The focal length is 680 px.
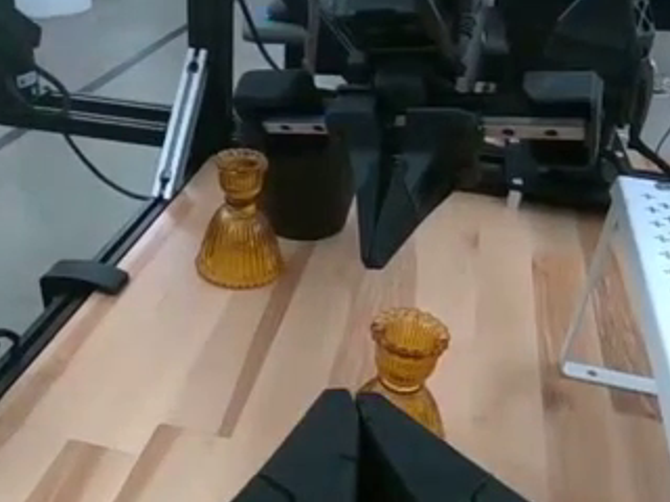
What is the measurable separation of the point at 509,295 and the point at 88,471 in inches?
13.08

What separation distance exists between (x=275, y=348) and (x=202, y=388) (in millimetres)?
61

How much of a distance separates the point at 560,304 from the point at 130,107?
1.666 ft

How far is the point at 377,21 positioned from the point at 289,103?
9.6cm

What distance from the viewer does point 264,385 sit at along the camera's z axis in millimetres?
418

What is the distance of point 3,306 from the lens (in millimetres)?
1849

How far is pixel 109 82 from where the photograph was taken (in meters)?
3.473

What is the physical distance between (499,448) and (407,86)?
20.8cm

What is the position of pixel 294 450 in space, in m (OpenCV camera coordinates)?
(-0.005, 0.024, 0.078)

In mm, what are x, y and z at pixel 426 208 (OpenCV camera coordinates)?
(45, -21, 346)

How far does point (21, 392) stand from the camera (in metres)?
0.391

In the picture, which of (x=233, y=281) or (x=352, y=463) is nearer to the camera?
(x=352, y=463)

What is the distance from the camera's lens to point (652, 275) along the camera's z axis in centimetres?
29.9

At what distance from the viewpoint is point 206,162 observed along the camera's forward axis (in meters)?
0.696

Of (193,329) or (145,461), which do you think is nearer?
(145,461)

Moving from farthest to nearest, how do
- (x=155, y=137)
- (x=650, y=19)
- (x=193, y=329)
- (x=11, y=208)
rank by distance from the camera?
(x=11, y=208), (x=155, y=137), (x=650, y=19), (x=193, y=329)

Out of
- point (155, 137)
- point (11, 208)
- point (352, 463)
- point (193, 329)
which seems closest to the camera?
point (352, 463)

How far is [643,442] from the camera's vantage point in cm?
40.4

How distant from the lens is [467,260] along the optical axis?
57.0cm

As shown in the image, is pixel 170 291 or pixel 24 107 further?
pixel 24 107

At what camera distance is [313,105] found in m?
0.412

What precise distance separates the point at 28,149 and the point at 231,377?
2713 mm

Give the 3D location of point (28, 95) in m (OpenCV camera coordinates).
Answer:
(-0.340, -0.172, 0.738)
